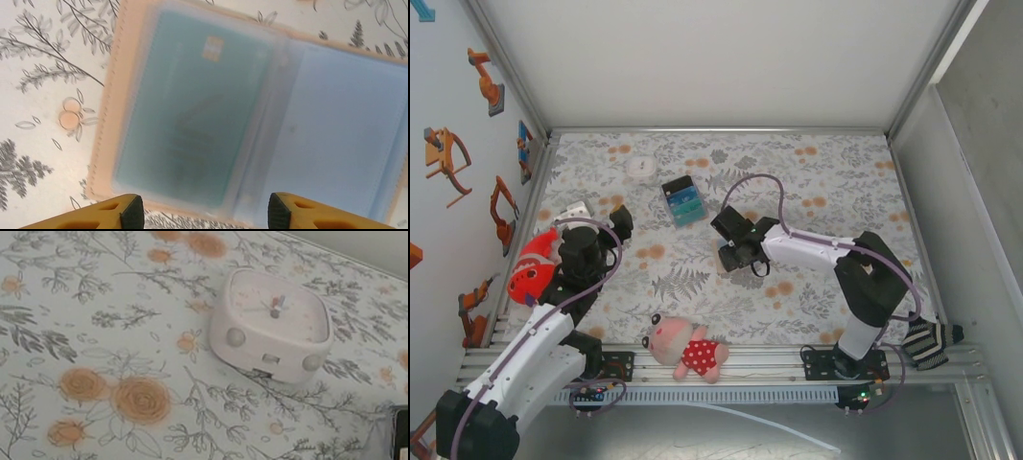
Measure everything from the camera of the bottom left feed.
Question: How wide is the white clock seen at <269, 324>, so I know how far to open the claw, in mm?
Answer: about 90 mm

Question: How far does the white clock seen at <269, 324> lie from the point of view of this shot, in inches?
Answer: about 15.6 in

